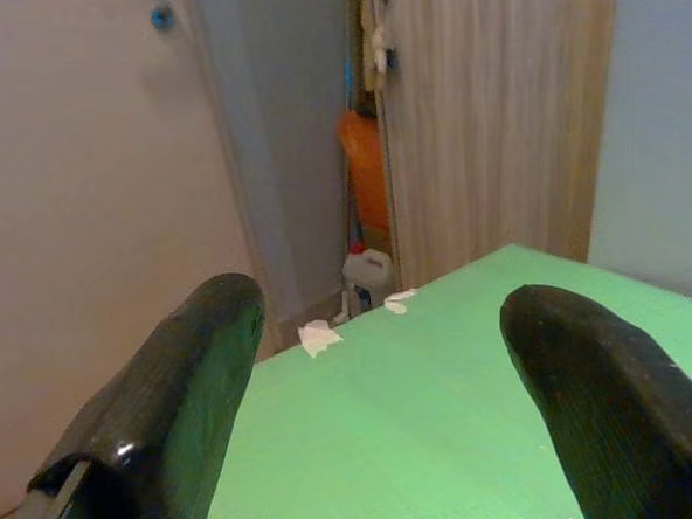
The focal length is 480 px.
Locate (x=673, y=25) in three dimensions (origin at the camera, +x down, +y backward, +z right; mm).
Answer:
(-232, -459, 323)

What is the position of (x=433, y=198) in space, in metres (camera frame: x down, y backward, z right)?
(-0.122, -0.953, 0.176)

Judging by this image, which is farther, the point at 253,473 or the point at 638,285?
the point at 638,285

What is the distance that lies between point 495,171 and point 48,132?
31.08 inches

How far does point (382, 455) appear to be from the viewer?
39.4 centimetres

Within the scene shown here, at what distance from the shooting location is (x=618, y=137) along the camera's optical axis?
0.533 metres

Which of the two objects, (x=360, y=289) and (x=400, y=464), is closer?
(x=400, y=464)

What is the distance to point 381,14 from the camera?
34.11 inches

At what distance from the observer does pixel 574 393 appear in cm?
7.6

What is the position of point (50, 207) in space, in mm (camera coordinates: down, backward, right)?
(-94, -855, -538)

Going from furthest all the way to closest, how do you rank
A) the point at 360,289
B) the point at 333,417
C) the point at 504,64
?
the point at 360,289, the point at 504,64, the point at 333,417

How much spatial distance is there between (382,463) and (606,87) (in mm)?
471

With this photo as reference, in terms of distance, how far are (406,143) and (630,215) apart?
488 millimetres

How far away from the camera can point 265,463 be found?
0.409 m

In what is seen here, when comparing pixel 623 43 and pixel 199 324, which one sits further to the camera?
pixel 623 43

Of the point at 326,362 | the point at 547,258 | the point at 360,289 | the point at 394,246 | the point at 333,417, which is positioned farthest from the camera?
the point at 360,289

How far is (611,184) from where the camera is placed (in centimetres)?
55.6

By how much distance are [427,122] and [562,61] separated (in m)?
0.287

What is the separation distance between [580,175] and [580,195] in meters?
0.026

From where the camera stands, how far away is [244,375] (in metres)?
0.094

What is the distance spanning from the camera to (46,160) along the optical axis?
0.835m

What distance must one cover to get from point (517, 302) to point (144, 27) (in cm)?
98.9

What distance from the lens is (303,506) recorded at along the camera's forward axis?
0.364m
